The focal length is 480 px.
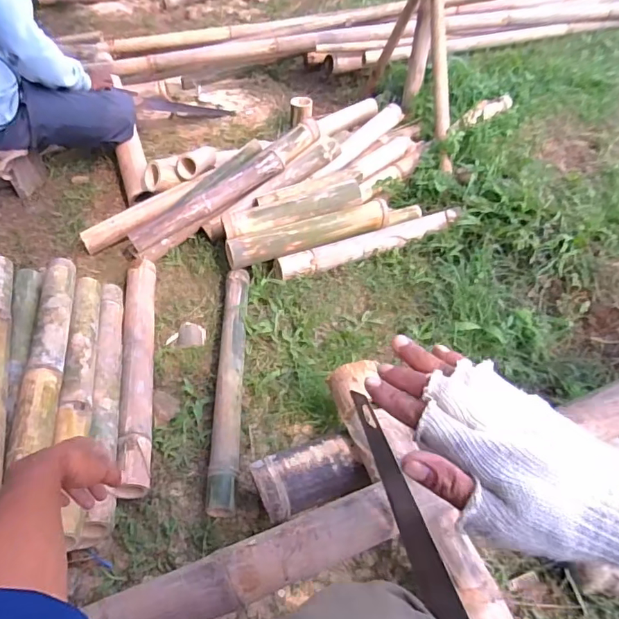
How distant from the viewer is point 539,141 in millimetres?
1569

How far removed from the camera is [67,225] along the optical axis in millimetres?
1450

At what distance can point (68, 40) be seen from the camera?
2329mm

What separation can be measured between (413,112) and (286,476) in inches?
57.08

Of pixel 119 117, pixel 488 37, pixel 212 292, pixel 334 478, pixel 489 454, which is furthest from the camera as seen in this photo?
pixel 488 37

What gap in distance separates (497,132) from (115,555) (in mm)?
1524

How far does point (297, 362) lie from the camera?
3.413 ft

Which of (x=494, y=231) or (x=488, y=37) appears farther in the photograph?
(x=488, y=37)

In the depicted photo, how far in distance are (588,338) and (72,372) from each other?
1047 millimetres

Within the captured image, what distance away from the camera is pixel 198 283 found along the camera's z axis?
4.138 feet

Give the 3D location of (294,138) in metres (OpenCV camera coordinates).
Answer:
(-0.047, -0.487, 1.410)

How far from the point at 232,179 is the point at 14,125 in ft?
2.41

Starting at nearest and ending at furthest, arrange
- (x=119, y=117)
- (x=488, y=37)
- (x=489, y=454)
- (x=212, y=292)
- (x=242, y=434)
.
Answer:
(x=489, y=454) → (x=242, y=434) → (x=212, y=292) → (x=119, y=117) → (x=488, y=37)

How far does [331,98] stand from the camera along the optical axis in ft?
7.09

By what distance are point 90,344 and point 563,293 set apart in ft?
3.42

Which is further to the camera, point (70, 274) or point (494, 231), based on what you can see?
point (494, 231)

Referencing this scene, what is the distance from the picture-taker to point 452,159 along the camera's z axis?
1485 millimetres

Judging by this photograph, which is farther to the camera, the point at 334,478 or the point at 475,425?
the point at 334,478

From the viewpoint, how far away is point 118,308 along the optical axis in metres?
1.09

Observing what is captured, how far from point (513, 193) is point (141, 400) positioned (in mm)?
1093

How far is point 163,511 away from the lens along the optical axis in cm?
82.9

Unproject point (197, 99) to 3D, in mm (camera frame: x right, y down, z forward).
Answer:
(-492, -908, 2106)

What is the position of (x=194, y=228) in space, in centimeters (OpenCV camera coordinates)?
(-32.0, -22.1, 131.7)
